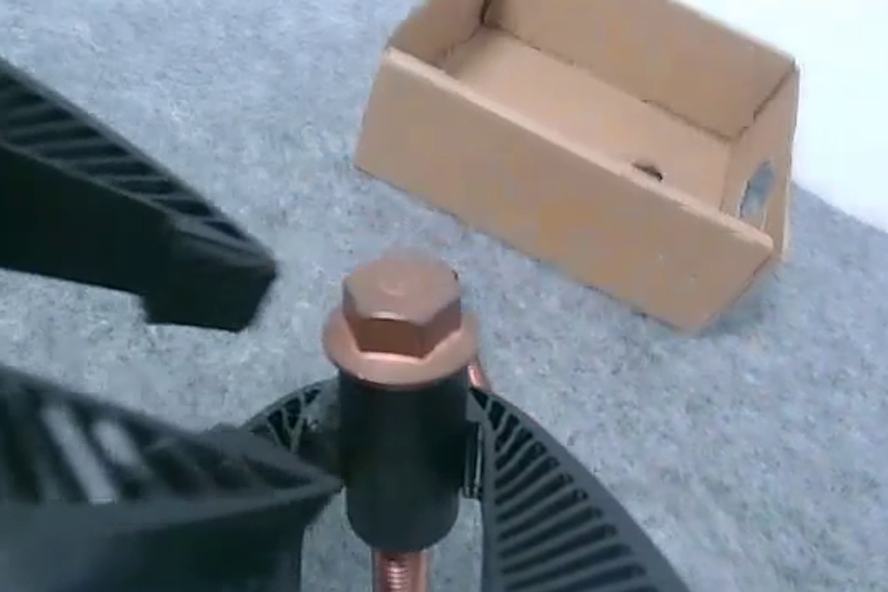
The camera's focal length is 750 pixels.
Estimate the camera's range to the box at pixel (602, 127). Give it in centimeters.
The depth is 45.4 cm.
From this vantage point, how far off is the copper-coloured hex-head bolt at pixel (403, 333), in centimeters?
9.4 cm, roughly.
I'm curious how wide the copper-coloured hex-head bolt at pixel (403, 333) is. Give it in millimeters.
Just about 20 mm.
